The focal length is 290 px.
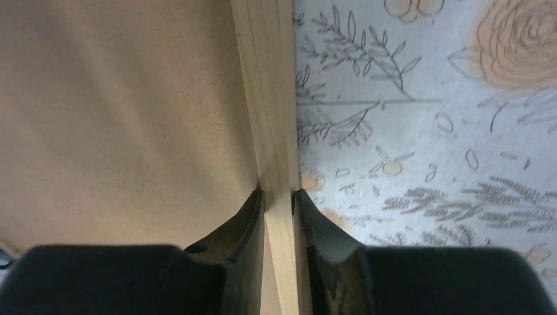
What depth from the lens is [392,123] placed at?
12.9 cm

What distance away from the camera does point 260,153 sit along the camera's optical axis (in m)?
0.133

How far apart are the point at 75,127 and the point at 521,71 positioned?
9.21 inches

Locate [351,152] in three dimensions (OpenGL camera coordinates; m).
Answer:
(0.036, 0.004, -0.145)

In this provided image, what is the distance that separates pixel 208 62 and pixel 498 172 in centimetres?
14.2

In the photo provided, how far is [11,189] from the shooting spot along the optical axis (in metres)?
0.263

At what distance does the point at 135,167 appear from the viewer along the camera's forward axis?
0.188 metres

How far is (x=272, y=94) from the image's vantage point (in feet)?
0.375

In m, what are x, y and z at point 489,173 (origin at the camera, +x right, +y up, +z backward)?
(0.098, -0.006, -0.132)

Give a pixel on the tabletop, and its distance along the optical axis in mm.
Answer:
(427,131), 127 mm

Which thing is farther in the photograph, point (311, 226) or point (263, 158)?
point (263, 158)

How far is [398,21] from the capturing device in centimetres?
10.3

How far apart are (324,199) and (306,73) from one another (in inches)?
3.15

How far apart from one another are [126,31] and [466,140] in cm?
15.9

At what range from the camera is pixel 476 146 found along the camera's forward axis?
0.411 ft

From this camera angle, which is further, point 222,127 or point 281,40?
point 222,127

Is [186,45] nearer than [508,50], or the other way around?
[508,50]

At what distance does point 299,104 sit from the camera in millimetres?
135
